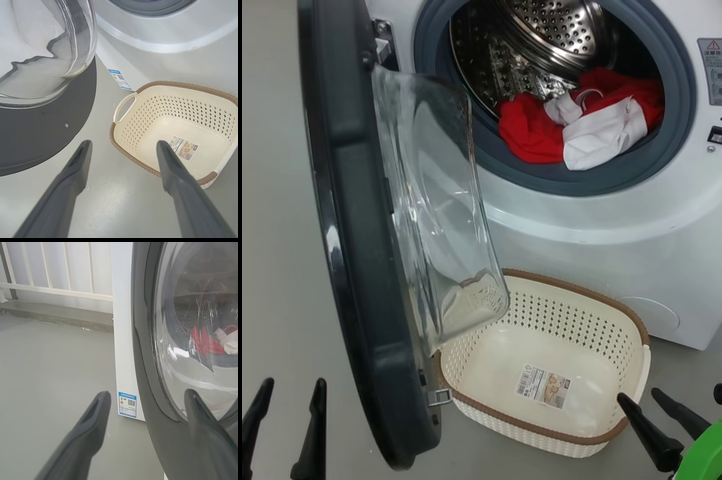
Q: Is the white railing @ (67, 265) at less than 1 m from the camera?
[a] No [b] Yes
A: a
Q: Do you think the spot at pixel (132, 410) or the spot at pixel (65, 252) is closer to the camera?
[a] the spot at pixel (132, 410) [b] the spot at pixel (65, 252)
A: a
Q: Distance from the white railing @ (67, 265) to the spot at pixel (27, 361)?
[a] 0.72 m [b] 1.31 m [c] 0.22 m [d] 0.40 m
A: a
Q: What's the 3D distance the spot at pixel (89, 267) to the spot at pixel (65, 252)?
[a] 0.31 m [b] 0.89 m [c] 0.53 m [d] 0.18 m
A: d
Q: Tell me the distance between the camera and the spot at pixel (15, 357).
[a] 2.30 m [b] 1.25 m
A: b
